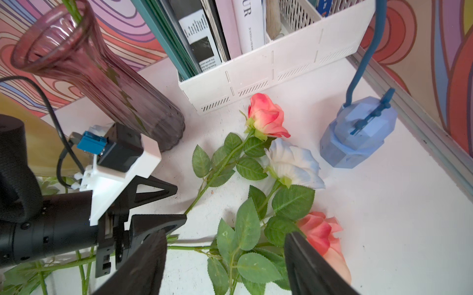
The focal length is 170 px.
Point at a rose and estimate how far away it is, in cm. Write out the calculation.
Location: (293, 167)
Edge pixels: (267, 156), (318, 176)
Size in pixels = √((318 − 267)² + (176 − 156)²) = 55 px
Actual size ≈ 7.1 cm
Depth = focal length × actual size ÷ size in pixels = 170 × 7.1 ÷ 55 = 21.9 cm
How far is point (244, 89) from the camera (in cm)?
32.7
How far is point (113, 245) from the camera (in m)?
0.173
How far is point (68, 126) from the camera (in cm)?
46.3
